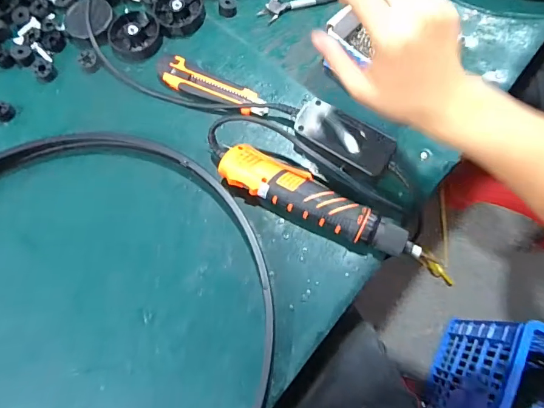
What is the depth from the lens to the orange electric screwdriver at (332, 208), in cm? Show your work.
Edges: (217, 161), (449, 277)
True size parallel to the image plane ≈ 29.5 cm
Apparent size = √((449 − 217)² + (277 − 161)²) = 259 px
Focal length ≈ 400 px
Depth = focal length × true size / apparent size = 400 × 29.5 / 259 = 45.6 cm
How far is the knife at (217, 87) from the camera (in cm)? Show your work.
Edges: (159, 65), (265, 115)
True size parallel to the image plane ≈ 15.4 cm
Apparent size = √((265 − 159)² + (115 − 65)²) = 117 px
Depth = focal length × true size / apparent size = 400 × 15.4 / 117 = 52.6 cm
